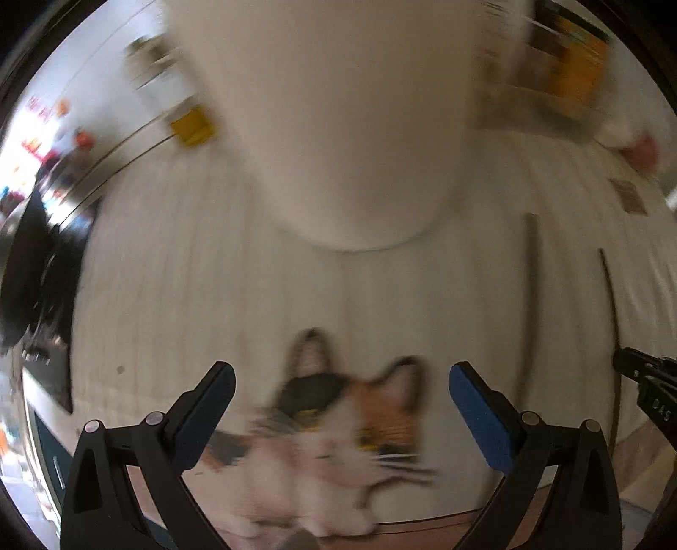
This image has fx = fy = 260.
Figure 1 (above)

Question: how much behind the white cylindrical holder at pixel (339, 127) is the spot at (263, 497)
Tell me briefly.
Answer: Estimated 5.3 cm.

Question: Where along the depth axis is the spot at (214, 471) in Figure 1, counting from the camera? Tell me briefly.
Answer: Roughly 15.8 cm.

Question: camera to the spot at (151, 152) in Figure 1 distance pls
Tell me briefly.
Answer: 29.6 cm.

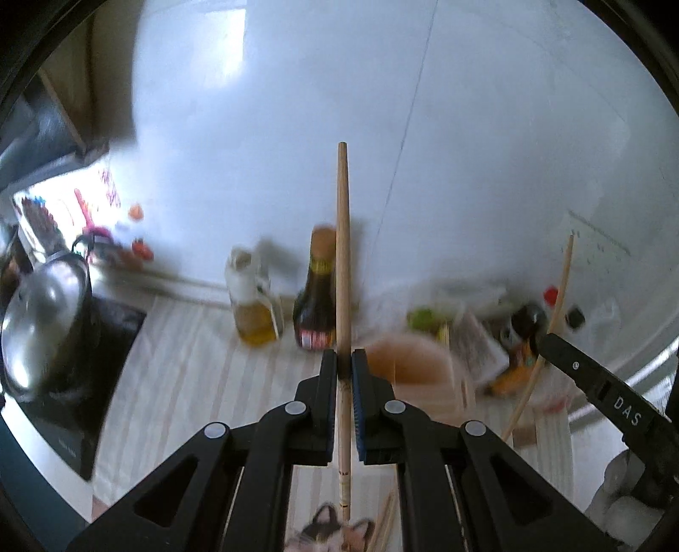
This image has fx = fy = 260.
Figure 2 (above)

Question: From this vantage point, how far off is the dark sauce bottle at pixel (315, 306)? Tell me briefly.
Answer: 36.0 cm or so.

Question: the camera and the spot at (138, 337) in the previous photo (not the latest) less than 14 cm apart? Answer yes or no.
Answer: no

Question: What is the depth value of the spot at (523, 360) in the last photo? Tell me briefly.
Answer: About 33.9 cm from the camera.

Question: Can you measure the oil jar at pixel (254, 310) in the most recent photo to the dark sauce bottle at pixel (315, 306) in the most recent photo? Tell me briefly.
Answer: Approximately 9.6 cm.

